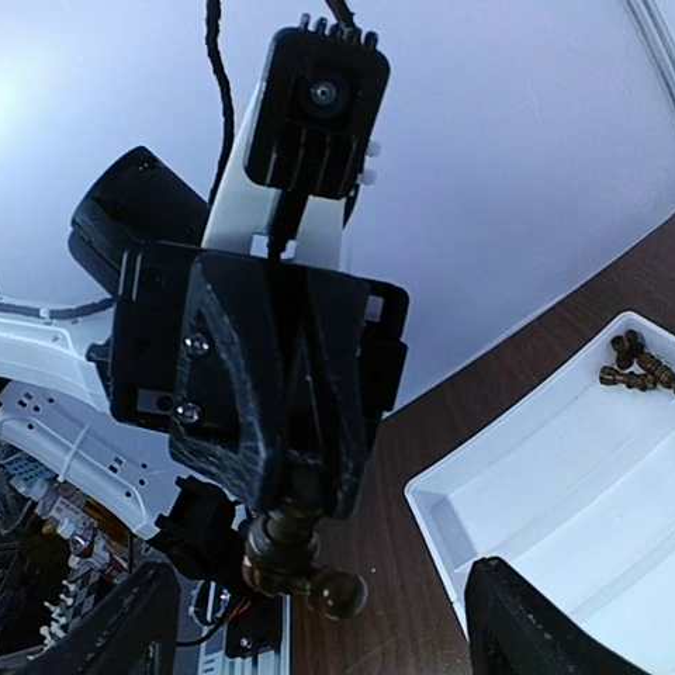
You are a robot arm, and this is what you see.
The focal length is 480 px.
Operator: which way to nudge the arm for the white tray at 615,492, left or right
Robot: right
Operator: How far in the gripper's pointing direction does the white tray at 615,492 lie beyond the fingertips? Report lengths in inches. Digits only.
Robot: 6.6
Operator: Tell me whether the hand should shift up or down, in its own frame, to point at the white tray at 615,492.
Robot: down
